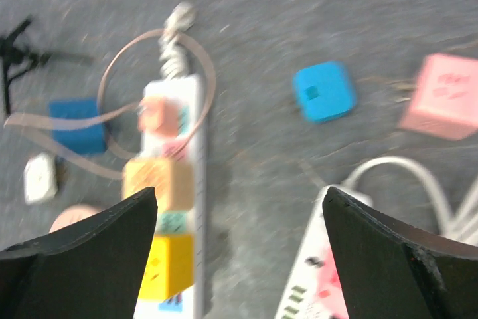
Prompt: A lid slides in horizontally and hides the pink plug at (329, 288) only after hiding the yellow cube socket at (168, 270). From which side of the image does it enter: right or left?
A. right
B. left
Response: B

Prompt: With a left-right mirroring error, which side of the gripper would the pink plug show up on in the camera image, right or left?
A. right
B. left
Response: B

